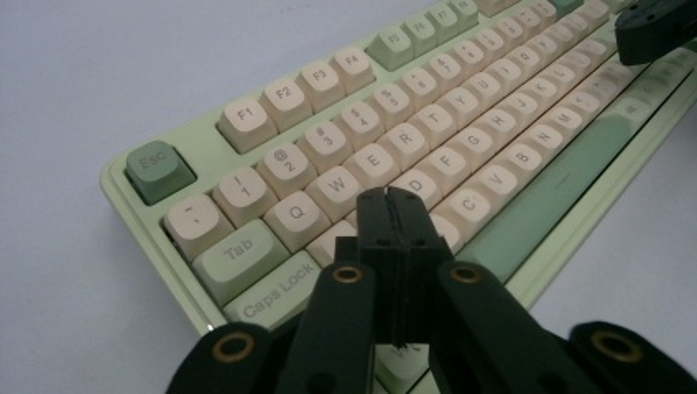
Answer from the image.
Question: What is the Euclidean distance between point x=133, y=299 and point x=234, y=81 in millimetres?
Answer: around 130mm

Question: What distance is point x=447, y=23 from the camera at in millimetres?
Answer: around 190mm

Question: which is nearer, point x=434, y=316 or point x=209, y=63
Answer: point x=434, y=316

